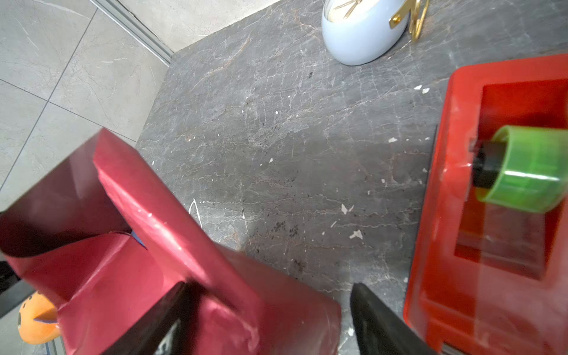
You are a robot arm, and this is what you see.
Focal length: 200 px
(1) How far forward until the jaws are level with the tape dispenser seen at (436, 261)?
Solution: 15 mm
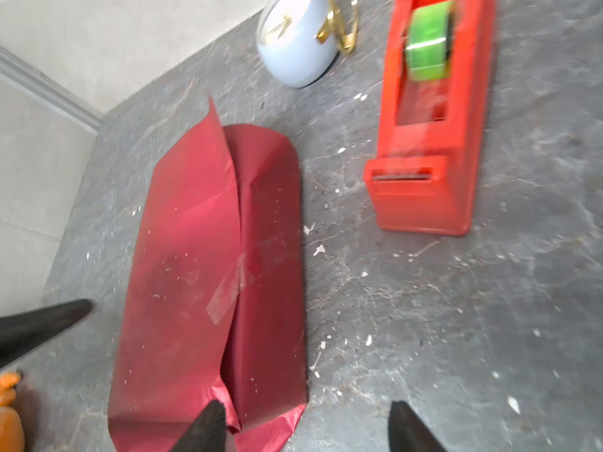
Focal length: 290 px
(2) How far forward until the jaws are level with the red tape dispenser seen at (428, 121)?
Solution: 120 mm
